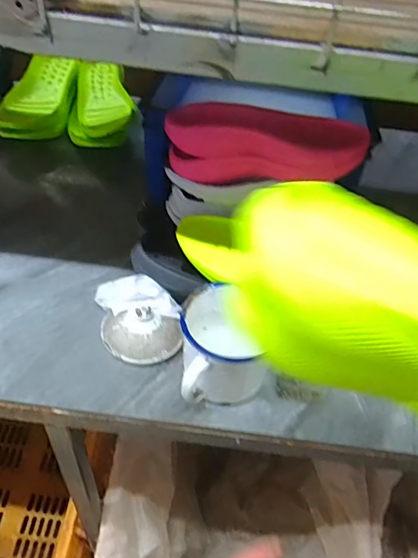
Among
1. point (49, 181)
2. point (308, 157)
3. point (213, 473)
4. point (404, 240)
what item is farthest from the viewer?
point (213, 473)

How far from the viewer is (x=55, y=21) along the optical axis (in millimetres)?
333

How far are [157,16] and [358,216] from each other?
203 mm

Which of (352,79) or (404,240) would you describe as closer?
(404,240)

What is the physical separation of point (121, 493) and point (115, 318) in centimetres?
41.1

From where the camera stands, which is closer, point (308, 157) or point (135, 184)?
point (308, 157)

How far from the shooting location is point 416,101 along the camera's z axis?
34.1cm

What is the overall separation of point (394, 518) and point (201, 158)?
1.008 metres

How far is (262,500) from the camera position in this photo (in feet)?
3.450

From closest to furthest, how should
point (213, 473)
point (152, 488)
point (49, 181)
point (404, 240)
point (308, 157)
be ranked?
point (404, 240) < point (308, 157) < point (49, 181) < point (152, 488) < point (213, 473)

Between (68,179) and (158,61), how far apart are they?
522 mm

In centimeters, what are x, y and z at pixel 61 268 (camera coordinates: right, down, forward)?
(-21.3, -1.5, 66.5)

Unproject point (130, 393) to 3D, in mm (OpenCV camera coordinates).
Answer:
(-89, 130, 521)

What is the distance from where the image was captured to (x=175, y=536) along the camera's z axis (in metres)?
1.011

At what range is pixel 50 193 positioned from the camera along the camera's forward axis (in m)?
0.799

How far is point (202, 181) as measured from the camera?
23.45 inches

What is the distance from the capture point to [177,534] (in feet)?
3.331

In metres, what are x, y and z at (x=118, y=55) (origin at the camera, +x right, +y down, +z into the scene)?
(-0.068, -0.167, 0.343)

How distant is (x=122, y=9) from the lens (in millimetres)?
327

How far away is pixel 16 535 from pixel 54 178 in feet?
2.899

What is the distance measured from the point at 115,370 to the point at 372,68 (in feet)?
1.337

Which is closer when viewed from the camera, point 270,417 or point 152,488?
point 270,417

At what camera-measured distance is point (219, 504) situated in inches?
44.52
